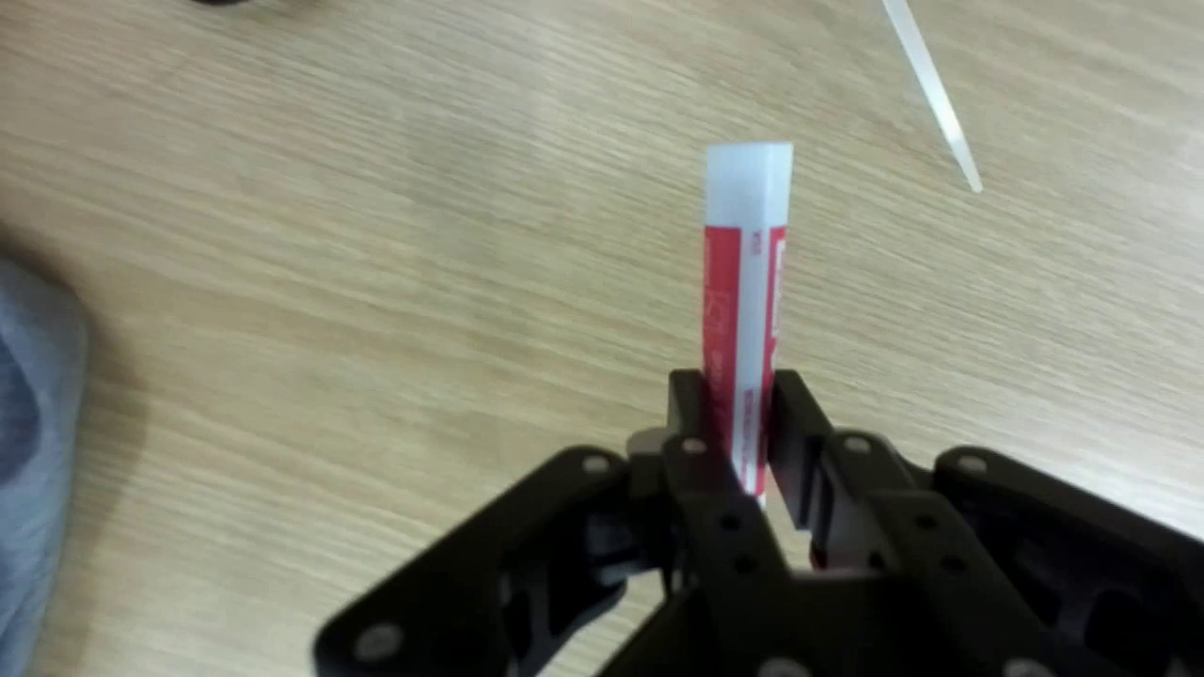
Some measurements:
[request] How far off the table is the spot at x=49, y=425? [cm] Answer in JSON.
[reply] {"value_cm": 3.6}
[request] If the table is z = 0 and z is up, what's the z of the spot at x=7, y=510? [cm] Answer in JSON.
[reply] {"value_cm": 3.7}
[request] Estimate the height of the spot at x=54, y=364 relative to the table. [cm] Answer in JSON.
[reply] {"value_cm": 3.0}
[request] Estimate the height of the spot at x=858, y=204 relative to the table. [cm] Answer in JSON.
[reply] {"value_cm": 0.0}
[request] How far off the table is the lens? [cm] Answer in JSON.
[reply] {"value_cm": 22.6}
